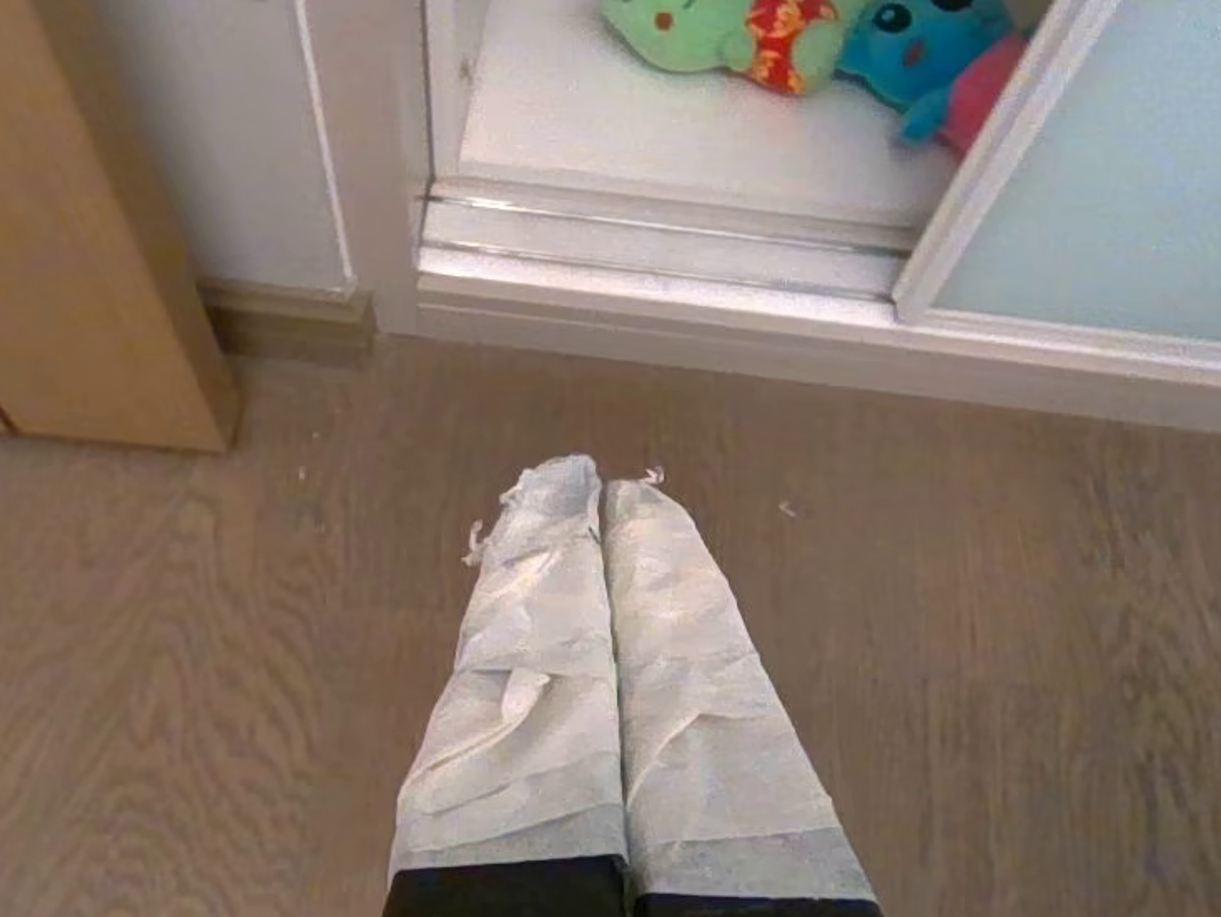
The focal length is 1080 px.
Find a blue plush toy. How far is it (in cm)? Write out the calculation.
Location: (932, 22)
Endpoints: (870, 1), (963, 71)
Size in the image = √((963 - 870)² + (71 - 1)²) = 116 px
Physical size ≈ 9.2 cm
Depth = focal length · physical size / size in the image = 1080 · 9.2 / 116 = 85.7 cm
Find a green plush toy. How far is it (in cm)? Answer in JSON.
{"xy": [719, 5], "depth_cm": 82.0}
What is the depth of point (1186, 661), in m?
0.781
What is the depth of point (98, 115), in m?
0.514
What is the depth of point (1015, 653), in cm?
78.1
